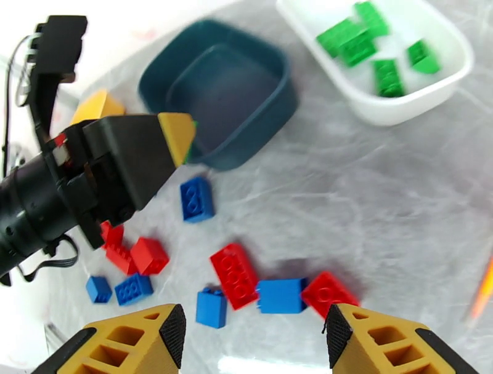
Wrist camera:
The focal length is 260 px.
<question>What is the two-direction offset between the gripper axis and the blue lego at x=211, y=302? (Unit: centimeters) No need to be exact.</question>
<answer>Left by 5 cm / down by 14 cm</answer>
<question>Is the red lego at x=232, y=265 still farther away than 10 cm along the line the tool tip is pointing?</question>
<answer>Yes</answer>
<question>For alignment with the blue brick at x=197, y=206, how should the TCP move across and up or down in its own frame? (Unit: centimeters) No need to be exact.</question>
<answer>Left by 7 cm / down by 7 cm</answer>
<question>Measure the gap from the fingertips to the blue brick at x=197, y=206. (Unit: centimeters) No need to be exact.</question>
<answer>21 cm</answer>
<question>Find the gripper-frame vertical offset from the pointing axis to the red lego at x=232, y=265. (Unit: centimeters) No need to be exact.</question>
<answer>Down by 10 cm</answer>
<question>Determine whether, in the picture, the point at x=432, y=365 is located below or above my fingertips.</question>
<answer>Below</answer>
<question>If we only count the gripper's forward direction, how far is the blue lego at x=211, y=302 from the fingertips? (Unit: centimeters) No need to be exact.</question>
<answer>12 cm</answer>
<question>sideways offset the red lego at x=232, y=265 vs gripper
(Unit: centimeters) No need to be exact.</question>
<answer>Left by 2 cm</answer>
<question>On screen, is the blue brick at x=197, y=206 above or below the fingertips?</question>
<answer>Above</answer>
